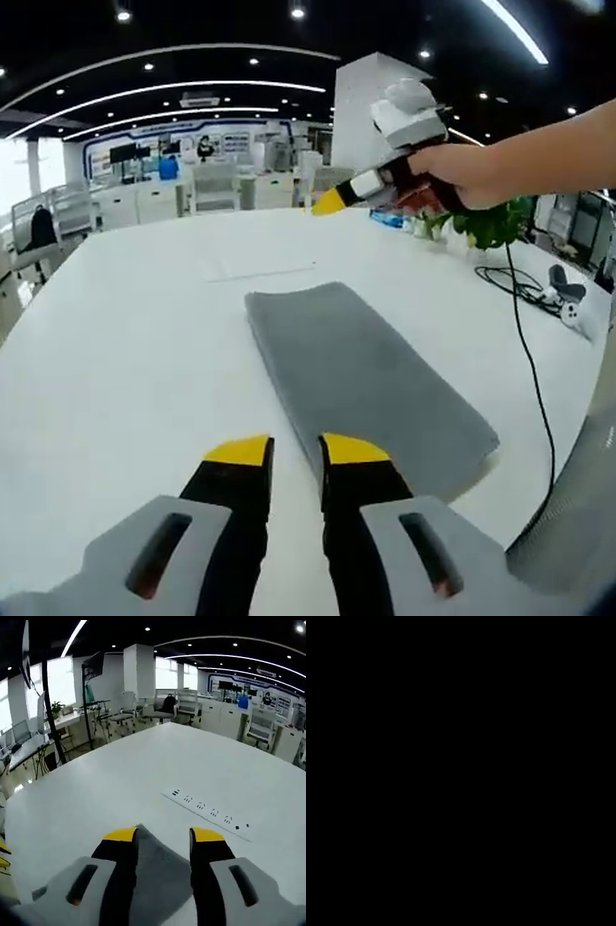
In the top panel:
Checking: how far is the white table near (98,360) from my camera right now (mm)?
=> It's 288 mm away.
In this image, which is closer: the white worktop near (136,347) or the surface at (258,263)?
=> The white worktop near (136,347) is closer to the camera.
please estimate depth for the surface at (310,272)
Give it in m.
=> Around 0.559 m.
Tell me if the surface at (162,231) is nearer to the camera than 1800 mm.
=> yes
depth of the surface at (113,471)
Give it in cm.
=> I'd estimate 17.0 cm.
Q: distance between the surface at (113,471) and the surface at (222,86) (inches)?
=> Looks like 267.6 in.
